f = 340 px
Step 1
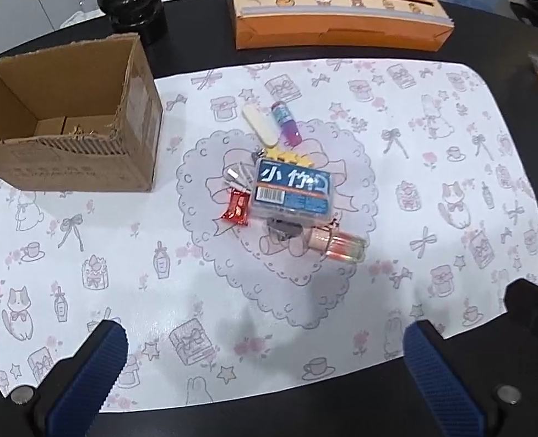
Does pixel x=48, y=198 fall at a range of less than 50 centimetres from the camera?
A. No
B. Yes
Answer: B
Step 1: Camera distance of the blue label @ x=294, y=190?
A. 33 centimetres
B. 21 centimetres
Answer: A
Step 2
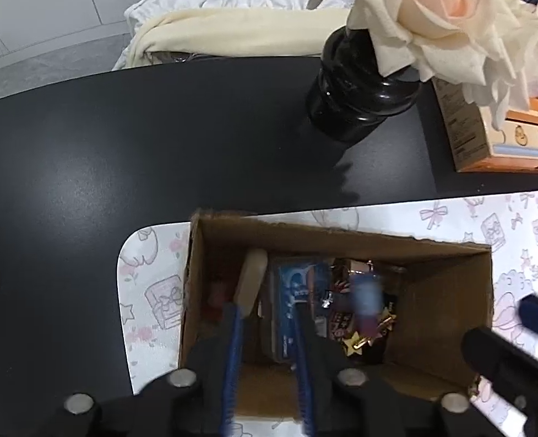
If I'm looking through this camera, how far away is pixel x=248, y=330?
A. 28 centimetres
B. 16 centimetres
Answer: A
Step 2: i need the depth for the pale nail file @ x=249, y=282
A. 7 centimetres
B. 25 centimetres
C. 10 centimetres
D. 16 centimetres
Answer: B
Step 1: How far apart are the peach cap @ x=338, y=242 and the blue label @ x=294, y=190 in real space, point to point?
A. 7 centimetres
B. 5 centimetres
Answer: A
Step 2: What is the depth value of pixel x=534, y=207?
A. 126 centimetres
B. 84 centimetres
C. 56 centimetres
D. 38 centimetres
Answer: D
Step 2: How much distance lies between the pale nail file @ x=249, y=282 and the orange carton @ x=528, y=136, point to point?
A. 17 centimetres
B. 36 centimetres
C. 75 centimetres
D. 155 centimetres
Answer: B
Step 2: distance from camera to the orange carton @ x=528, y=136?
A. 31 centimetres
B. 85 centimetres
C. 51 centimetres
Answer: A
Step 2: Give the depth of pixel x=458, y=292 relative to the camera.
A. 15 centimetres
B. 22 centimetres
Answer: B
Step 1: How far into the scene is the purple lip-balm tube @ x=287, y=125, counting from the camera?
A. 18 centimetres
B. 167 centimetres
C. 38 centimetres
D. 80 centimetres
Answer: C
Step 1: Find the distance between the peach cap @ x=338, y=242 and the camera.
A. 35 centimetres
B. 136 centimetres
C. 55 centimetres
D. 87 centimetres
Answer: A
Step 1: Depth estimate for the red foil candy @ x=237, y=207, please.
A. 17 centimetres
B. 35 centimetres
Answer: B
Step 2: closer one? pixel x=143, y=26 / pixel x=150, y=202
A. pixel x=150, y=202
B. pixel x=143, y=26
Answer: A
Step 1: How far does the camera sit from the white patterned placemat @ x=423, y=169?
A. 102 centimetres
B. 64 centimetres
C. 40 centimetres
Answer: C
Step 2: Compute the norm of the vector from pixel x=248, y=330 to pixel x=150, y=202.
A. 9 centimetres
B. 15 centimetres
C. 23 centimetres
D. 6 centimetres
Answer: B
